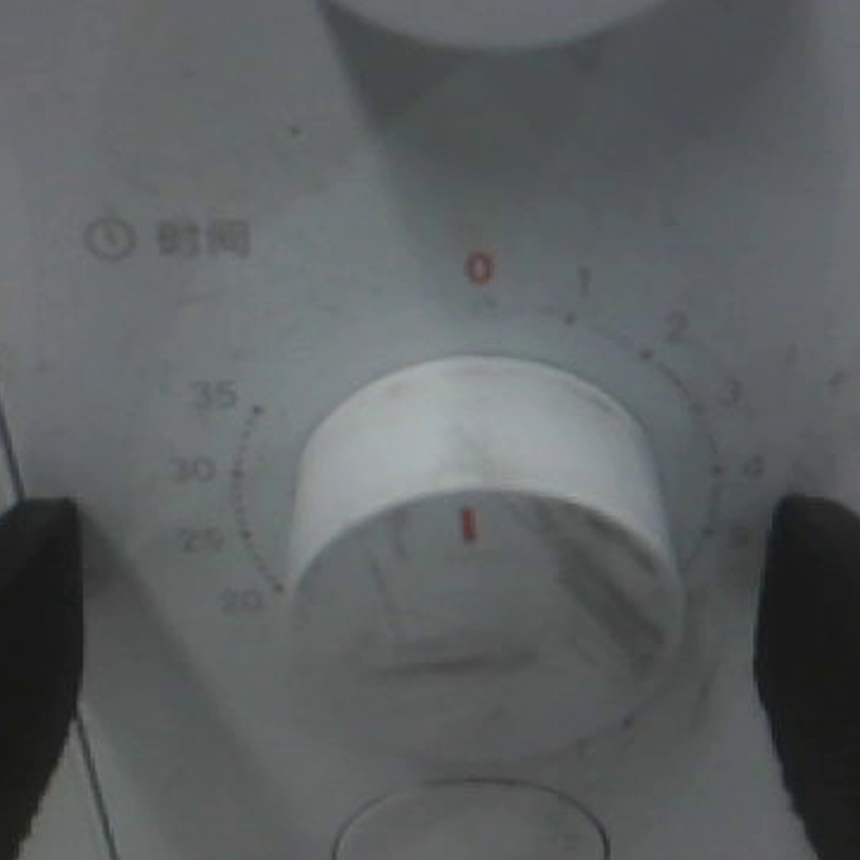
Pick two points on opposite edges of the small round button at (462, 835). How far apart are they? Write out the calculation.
True span ≈ 3.4 cm
Edge pixels: (338, 835), (604, 835)
Span in the image = 604 − 338 = 266 px
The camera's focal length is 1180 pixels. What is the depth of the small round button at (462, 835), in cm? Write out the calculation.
Depth = focal length × true span ÷ span in the image = 1180 × 3.4 ÷ 266 = 15.1 cm
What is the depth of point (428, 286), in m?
0.106
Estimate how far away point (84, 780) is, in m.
0.145
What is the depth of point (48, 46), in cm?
9.5
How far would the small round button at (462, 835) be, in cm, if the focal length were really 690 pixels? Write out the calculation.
Depth = focal length × true span ÷ span in the image = 690 × 3.4 ÷ 266 = 8.8 cm
